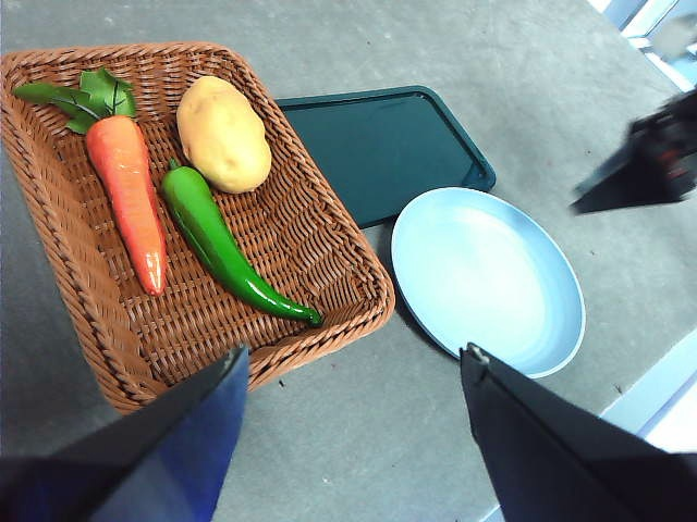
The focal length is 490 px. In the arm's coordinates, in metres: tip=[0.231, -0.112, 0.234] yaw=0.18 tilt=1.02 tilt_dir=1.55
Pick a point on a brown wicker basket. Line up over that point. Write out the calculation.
Brown wicker basket: pixel (358, 315)
Spot straight below the gripper: (245, 512)
Offset right in the image ~ 0.054 m
Offset up in the image ~ 0.115 m
Image right, in the arm's axes = (cos(yaw), sin(yaw)) = (cos(0.18), sin(0.18)) = (0.984, 0.179)
Image up, in the arm's axes = (-sin(yaw), cos(yaw)) = (-0.179, 0.984)
Move = offset right * image right + offset up * image up = 0.054 * (0.984, 0.179) + 0.115 * (-0.179, 0.984) = (0.033, 0.123) m
Target = tip + move = (0.231, -0.112) + (0.033, 0.123) = (0.264, 0.011) m
Distance to move = sqrt(0.033**2 + 0.123**2) = 0.127 m
Lined up already (within 0.02 m)? 0.127 >= 0.02, so no
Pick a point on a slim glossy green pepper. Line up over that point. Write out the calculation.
Slim glossy green pepper: pixel (228, 245)
Spot straight below the gripper: (245, 512)
Offset right in the image ~ -0.041 m
Offset up in the image ~ 0.162 m
Image right, in the arm's axes = (cos(yaw), sin(yaw)) = (cos(0.18), sin(0.18)) = (0.984, 0.179)
Image up, in the arm's axes = (-sin(yaw), cos(yaw)) = (-0.179, 0.984)
Move = offset right * image right + offset up * image up = -0.041 * (0.984, 0.179) + 0.162 * (-0.179, 0.984) = (-0.069, 0.152) m
Target = tip + move = (0.231, -0.112) + (-0.069, 0.152) = (0.162, 0.040) m
Distance to move = sqrt((-0.069)**2 + 0.152**2) = 0.167 m
Lined up already (within 0.02 m)? 0.167 >= 0.02, so no
